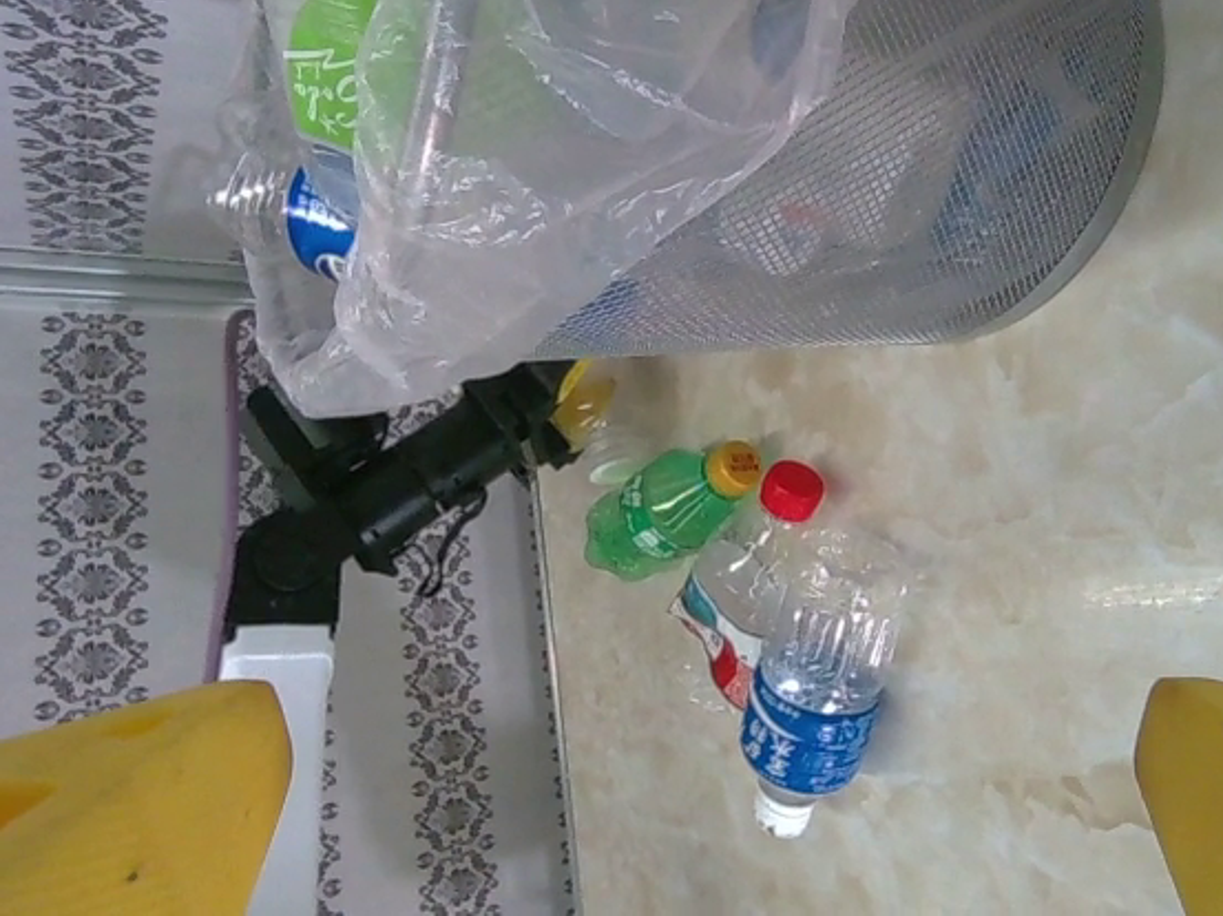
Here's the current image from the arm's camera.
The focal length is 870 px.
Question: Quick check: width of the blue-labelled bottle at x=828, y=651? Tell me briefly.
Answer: The span of the blue-labelled bottle at x=828, y=651 from edge to edge is 6.0 cm.

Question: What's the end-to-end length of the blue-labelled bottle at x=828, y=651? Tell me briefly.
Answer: The real-world length of the blue-labelled bottle at x=828, y=651 comes to approximately 16.0 cm.

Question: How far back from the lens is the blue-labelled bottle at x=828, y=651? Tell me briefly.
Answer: The z-distance from the camera to the blue-labelled bottle at x=828, y=651 is 40.8 cm.

